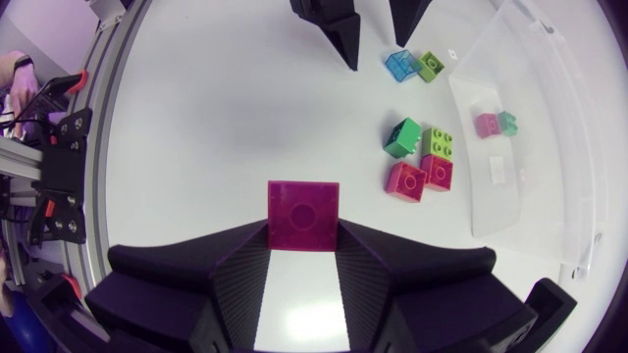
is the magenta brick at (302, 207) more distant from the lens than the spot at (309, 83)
no
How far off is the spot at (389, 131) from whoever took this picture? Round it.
I'd say 0.23 m.
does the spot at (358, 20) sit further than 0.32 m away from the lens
no
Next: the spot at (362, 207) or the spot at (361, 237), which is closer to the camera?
The spot at (361, 237) is in front.
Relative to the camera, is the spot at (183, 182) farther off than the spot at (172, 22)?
no
